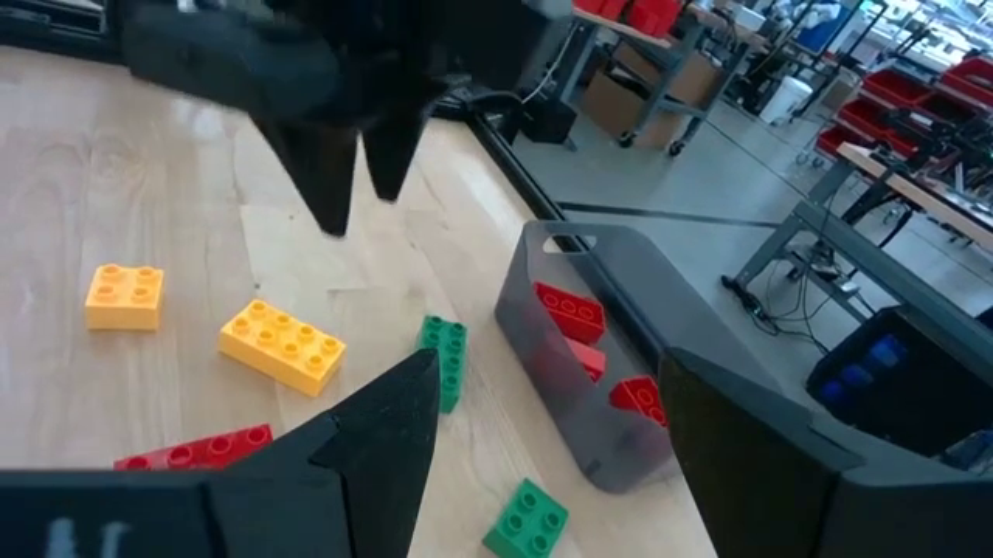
Query: In image coordinates where y increases downward, which object has the smaller y value: the red block at <211, 451> or the green studded plastic brick at <522, 537>?
(A) the green studded plastic brick
(B) the red block
Result: (B)
Query: Measuring the red block at <211, 451>'s sideways offset from the gripper along the camera's right-to-left axis, is it negative or positive?
(A) positive
(B) negative
Result: (A)
Query: In Hebrew reading order, which of the green studded plastic brick at <522, 537> or the red block at <211, 451> would be read last?
(A) the red block
(B) the green studded plastic brick
Result: (A)
Query: Measuring distance in pixels from the image's bottom edge, which of the green studded plastic brick at <522, 537> or the red block at <211, 451> is closer?
(A) the green studded plastic brick
(B) the red block
Result: (A)
